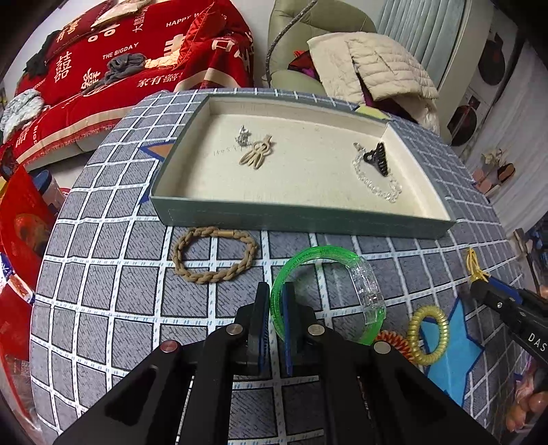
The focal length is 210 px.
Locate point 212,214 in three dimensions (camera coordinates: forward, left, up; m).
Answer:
(0.146, 0.046, 0.014)

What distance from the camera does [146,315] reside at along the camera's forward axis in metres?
0.118

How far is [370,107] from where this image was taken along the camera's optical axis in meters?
0.389

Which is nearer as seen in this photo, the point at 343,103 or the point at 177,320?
the point at 177,320

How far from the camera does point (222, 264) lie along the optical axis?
149mm

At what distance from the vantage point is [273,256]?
15.8 centimetres

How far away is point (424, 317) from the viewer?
14.2 cm

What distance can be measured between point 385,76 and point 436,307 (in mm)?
672

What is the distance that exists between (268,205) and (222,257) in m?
0.051

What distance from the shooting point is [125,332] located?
4.23 inches

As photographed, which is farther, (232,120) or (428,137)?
(428,137)

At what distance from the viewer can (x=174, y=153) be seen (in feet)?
0.550

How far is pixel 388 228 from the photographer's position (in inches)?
6.70

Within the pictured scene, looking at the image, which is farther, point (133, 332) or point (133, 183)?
point (133, 183)

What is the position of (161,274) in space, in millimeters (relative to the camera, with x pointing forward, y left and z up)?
(136, 84, -29)

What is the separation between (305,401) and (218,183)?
191 mm

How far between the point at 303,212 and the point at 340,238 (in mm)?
50

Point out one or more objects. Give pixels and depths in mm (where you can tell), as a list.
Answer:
- green tray (301,216): 152 mm
- red blanket (126,40)
- beige hair clip (257,156): 212 mm
- beige jacket (373,68): 465 mm
- braided tan bracelet (214,253)
- clear bead bracelet (377,191)
